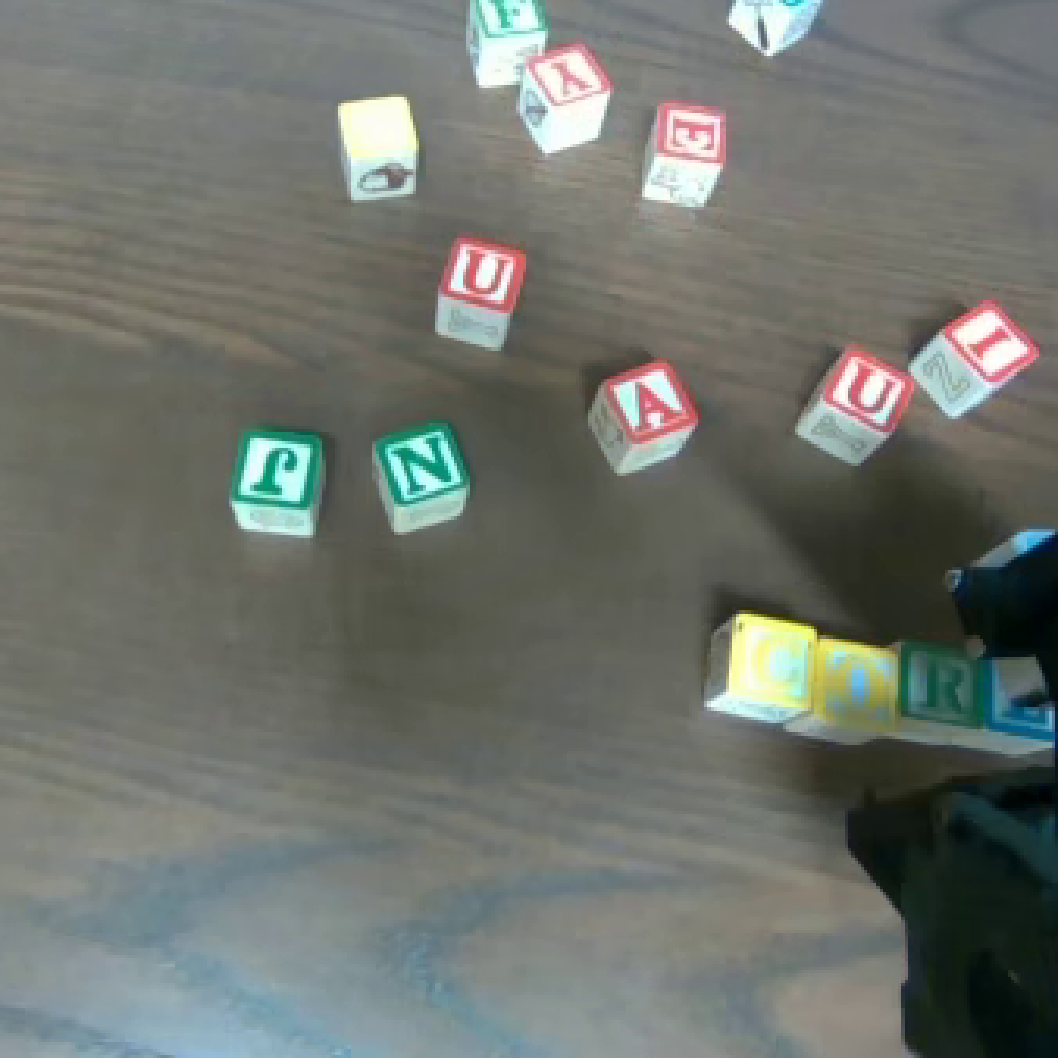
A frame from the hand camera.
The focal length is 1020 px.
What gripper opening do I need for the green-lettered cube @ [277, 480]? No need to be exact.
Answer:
3 centimetres
